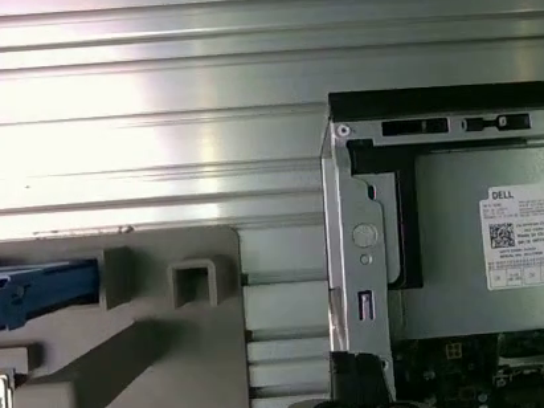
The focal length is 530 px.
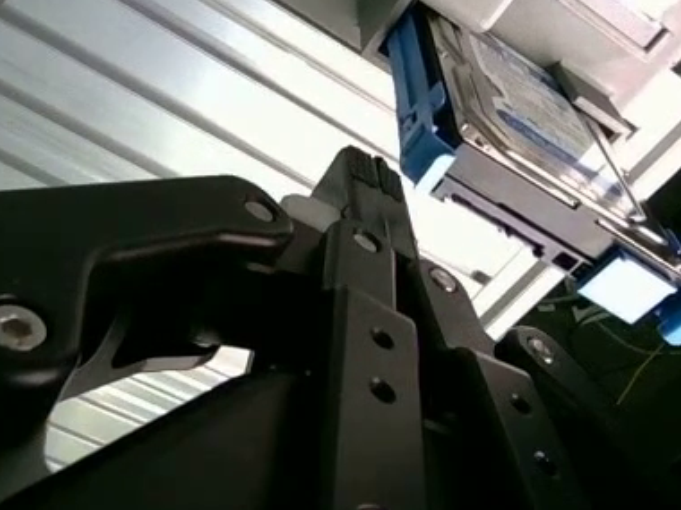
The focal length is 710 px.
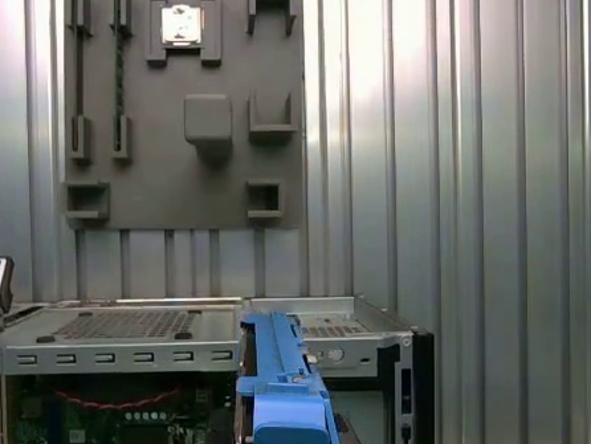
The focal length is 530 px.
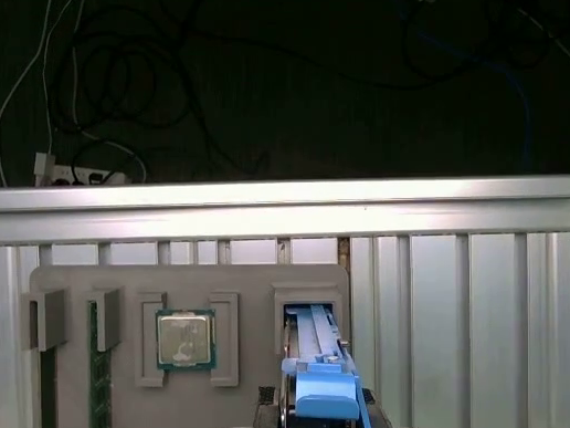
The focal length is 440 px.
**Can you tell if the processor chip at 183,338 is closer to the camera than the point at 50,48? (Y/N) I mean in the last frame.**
Y.

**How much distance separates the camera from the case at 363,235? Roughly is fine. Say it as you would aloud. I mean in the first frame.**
Twenty centimetres.

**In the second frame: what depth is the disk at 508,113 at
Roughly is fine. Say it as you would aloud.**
Twenty-five centimetres.

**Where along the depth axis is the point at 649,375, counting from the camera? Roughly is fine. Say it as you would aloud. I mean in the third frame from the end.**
One hundred fifty-nine centimetres.

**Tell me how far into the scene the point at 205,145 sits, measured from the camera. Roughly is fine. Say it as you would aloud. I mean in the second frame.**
Thirty-eight centimetres.

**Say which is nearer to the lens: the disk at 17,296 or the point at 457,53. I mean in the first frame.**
The disk at 17,296.

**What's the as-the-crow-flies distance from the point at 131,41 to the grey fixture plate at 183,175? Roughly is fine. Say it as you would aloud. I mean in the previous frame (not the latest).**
Twelve centimetres.

